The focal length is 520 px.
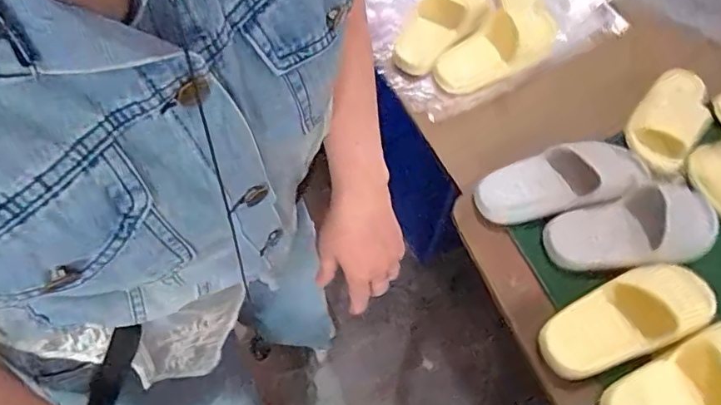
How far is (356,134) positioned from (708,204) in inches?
25.26

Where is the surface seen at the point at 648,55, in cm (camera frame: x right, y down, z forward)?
(61.1, -31.0, 110.4)

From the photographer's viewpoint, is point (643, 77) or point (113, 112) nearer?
point (113, 112)

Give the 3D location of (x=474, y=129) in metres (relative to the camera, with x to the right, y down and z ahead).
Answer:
(0.191, -0.120, 0.871)

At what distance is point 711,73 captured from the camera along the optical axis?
0.98 metres

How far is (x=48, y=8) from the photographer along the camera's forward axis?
0.597 ft

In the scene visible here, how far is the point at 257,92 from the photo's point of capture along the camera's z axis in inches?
11.51

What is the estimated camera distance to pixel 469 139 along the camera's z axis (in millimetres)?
861

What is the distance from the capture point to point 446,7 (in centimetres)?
98.6

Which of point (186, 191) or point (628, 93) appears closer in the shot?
point (186, 191)

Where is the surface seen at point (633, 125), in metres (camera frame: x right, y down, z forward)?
(0.467, -0.131, 0.883)

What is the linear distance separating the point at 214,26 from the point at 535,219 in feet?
2.13

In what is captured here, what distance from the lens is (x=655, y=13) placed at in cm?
112.6

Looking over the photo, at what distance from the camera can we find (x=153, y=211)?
0.878 ft

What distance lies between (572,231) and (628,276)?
0.10 metres

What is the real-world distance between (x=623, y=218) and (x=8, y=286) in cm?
75.6

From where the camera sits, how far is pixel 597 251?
0.74m

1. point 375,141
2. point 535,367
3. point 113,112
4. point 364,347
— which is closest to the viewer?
point 113,112

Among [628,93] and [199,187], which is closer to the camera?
[199,187]

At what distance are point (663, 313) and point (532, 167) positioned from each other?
0.28 m

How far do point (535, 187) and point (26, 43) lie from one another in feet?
2.41

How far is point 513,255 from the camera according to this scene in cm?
74.8

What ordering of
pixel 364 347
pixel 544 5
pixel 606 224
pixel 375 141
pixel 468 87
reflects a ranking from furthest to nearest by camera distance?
pixel 364 347
pixel 544 5
pixel 468 87
pixel 606 224
pixel 375 141
